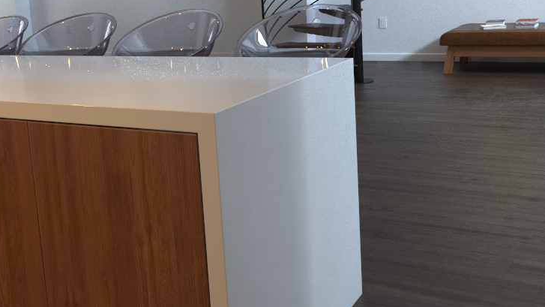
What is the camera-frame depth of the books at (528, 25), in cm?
673.8
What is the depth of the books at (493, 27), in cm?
686.0
